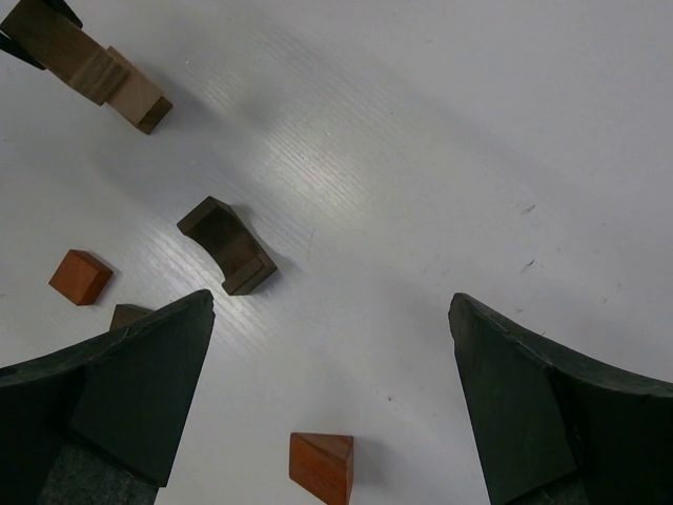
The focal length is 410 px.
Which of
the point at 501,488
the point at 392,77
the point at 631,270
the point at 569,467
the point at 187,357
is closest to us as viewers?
the point at 569,467

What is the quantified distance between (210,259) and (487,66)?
0.229 metres

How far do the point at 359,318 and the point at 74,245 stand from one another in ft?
0.714

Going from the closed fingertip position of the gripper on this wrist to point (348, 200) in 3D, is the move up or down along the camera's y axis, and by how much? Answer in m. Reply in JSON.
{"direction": "up", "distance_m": 0.052}

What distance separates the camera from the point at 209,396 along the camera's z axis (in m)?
0.280

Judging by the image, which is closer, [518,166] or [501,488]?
[501,488]

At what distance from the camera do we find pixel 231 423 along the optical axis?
277 millimetres

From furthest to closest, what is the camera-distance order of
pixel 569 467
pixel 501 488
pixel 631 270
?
pixel 631 270, pixel 501 488, pixel 569 467

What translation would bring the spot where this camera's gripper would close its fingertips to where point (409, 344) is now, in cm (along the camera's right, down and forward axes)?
(4.7, 4.2, 11.7)

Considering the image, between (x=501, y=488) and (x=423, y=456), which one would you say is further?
(x=423, y=456)

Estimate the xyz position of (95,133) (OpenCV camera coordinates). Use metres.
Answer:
(-0.189, -0.089, 0.309)

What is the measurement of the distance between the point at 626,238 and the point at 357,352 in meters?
0.184

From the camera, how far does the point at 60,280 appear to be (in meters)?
0.287

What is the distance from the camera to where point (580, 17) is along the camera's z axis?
0.271 m

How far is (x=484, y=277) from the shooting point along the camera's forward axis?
0.264 metres

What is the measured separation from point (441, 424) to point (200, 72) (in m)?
0.297

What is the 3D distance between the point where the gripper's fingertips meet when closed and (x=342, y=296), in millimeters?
126

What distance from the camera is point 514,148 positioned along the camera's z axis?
26.9 cm

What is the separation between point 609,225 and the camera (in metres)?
0.257

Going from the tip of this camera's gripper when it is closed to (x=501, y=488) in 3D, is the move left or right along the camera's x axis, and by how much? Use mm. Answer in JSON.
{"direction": "right", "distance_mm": 44}

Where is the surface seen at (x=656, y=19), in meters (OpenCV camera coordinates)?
(0.201, -0.149, 0.264)

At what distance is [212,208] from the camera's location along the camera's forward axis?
0.856 feet

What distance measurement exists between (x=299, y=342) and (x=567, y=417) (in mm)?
219

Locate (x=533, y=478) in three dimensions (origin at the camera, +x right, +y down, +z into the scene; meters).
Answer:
(0.038, 0.046, 0.083)

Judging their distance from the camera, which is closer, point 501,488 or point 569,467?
point 569,467

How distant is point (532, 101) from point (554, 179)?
0.054 metres

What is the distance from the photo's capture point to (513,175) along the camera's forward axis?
0.267 m
